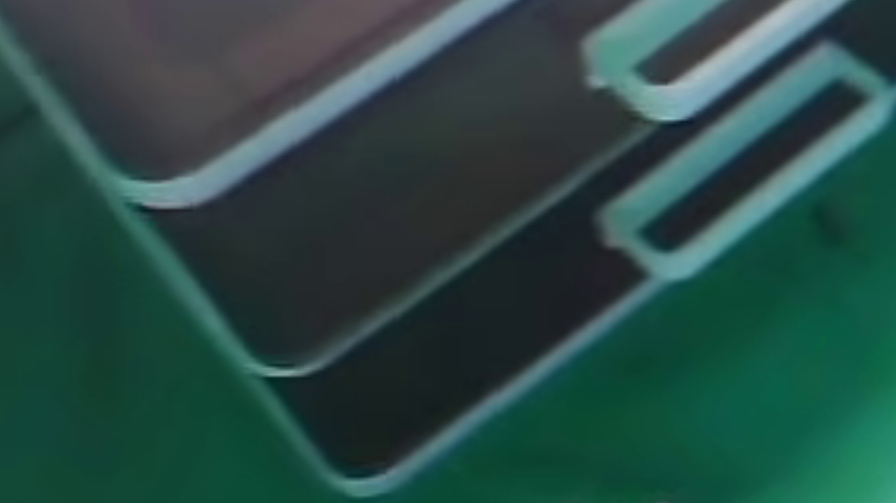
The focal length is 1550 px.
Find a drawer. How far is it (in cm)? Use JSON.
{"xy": [685, 191], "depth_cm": 51.4}
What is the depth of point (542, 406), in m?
0.55
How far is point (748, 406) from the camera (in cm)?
53.7
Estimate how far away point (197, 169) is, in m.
0.38
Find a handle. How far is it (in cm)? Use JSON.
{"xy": [827, 71], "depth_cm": 52.7}
